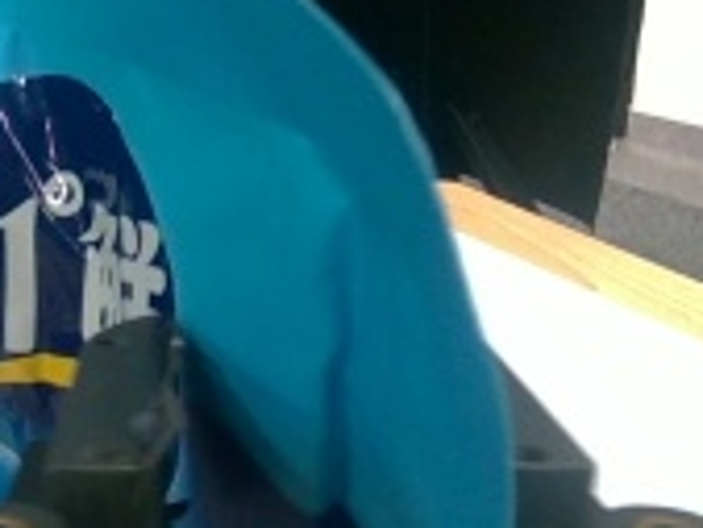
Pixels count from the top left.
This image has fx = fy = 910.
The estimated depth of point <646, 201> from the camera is 1.765 m.
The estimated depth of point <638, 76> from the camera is 1.878 m.
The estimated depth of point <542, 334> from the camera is 0.434 m.
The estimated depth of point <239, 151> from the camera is 0.085 m.
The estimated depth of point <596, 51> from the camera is 1.302 m.
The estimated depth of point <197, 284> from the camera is 0.093 m.
